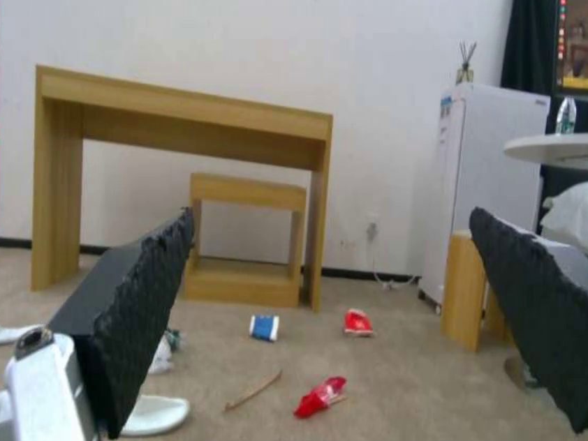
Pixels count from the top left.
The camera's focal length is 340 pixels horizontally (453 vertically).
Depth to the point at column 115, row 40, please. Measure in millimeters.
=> 2081
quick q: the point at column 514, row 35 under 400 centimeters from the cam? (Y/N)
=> Y
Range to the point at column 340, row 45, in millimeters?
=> 2252
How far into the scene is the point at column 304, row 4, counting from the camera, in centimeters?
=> 220.0
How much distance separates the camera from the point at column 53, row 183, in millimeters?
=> 1612
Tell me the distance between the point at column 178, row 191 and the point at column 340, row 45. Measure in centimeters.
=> 130.6
